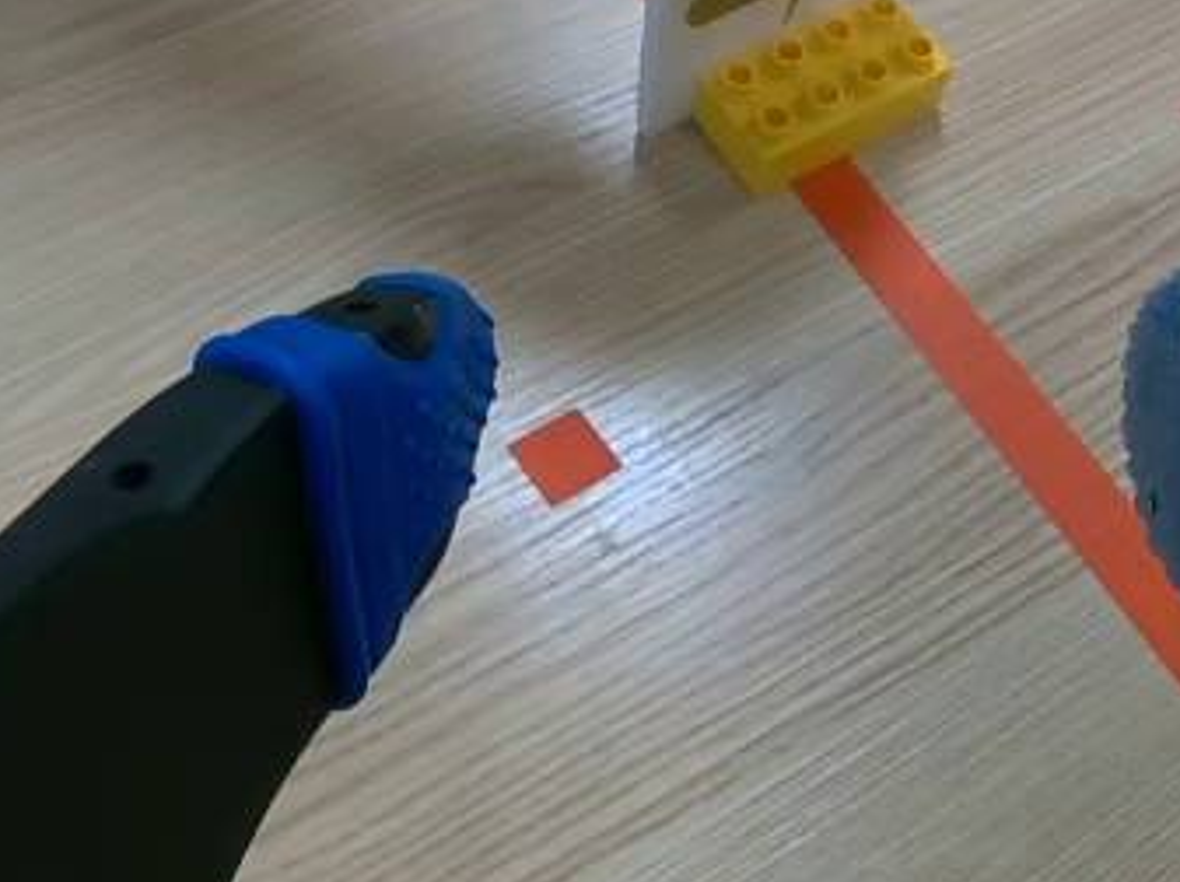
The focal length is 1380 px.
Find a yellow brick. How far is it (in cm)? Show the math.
Location: (849, 75)
Opposite edges: (714, 145), (930, 37)
Size in the image = √((930 - 714)² + (145 - 37)²) = 241 px
Physical size ≈ 6.7 cm
Distance from the camera = focal length × physical size / size in the image = 1380 × 6.7 / 241 = 38.4 cm
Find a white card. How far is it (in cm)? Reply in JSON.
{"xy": [716, 1], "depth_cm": 34.8}
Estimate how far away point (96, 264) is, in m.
0.352
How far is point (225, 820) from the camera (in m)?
0.101
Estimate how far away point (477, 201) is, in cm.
37.1
